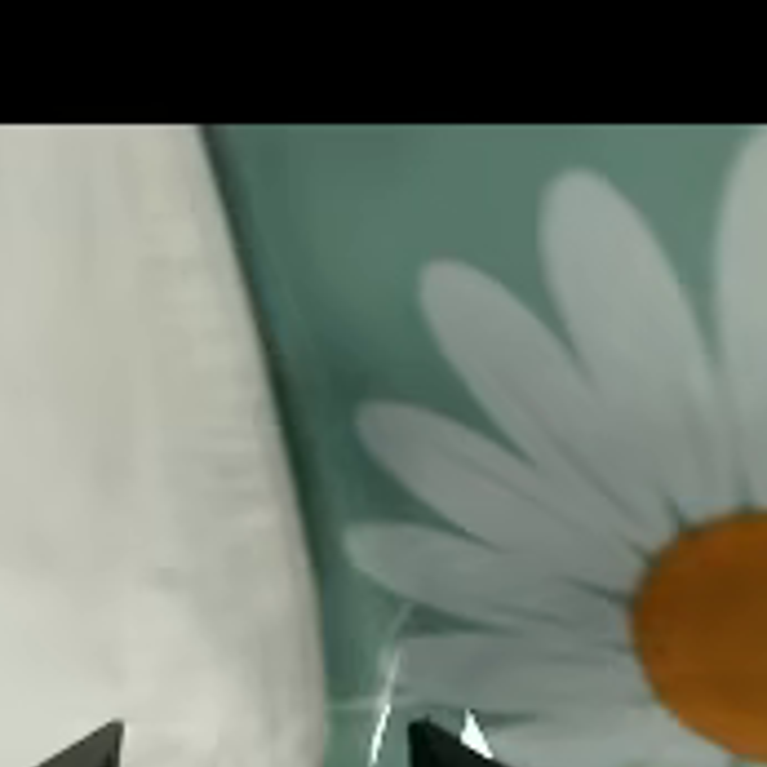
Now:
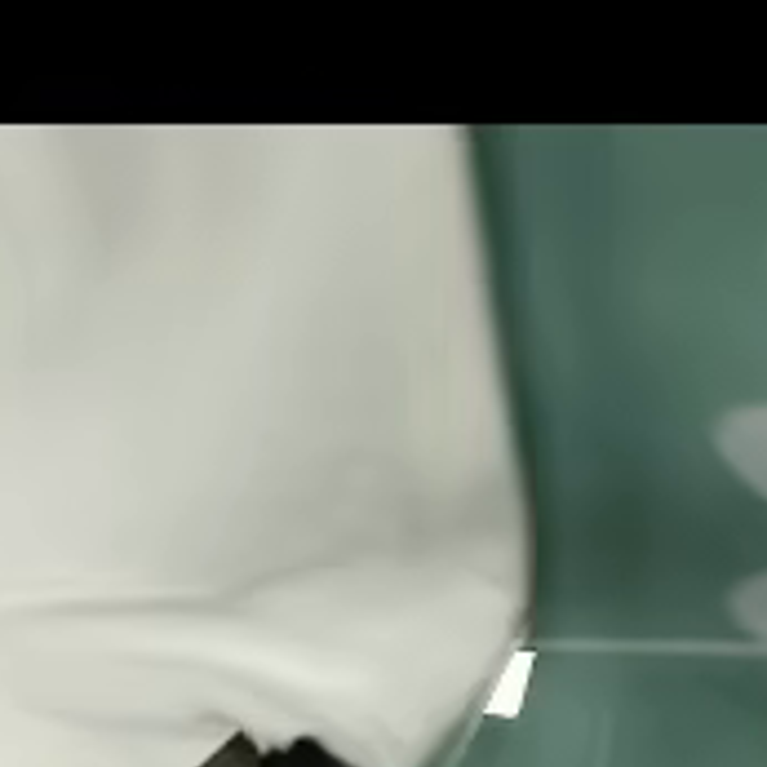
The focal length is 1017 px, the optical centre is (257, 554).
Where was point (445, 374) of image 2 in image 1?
[126, 501]
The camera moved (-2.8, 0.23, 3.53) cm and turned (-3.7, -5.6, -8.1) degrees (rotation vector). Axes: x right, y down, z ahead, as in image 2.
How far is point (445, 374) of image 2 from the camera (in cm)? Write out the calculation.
In image 1: (126, 501)
Lens distortion: small
Without the rotation = (126, 501) rotated by (3.7, 5.6, 8.1) degrees = (239, 425)
Shift in x = 239 − 445 = -206 px
Pixels from centre = 239 − 257 = -18 px
Depth = (focal length × move right − pixels from centre × move ahead) / shift = (1017 × (-2.8) − (-18) × 3.53) / (-206) = (-2847.6 − (-63.54)) / (-206) = -2784.06 / (-206) = 13.5 cm
